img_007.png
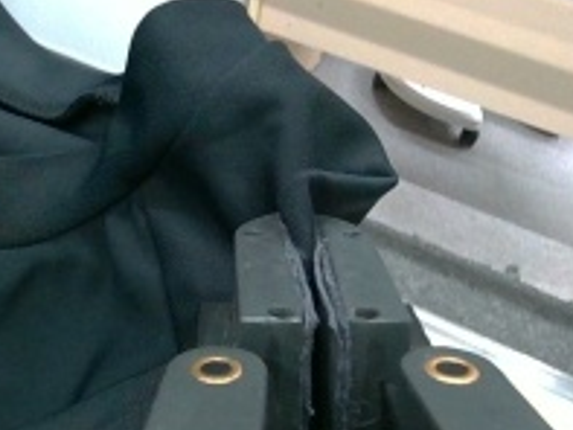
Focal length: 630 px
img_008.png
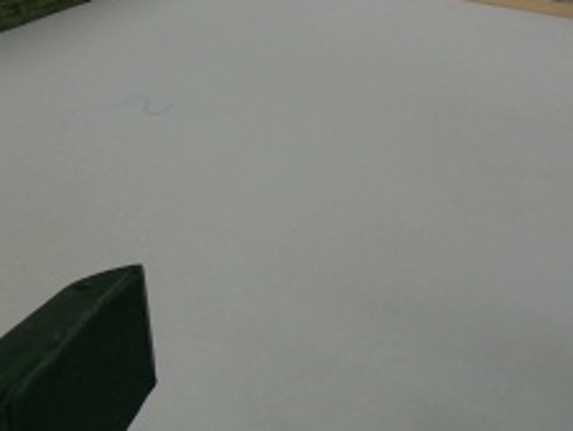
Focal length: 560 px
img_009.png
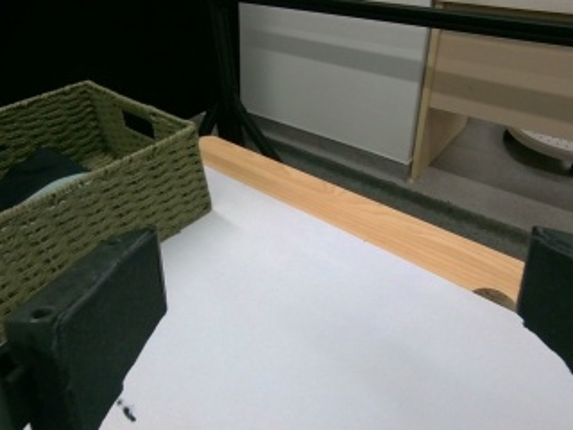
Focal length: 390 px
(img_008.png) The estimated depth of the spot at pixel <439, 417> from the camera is 0.15 metres.
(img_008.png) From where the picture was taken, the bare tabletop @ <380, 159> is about 0.25 metres away.
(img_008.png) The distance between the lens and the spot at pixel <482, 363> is 0.16 metres.
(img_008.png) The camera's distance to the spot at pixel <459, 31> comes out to 0.36 metres.
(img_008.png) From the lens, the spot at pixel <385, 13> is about 0.39 metres away.
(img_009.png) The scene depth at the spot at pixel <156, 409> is 0.32 metres.
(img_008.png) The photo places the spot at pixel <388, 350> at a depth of 0.17 metres.
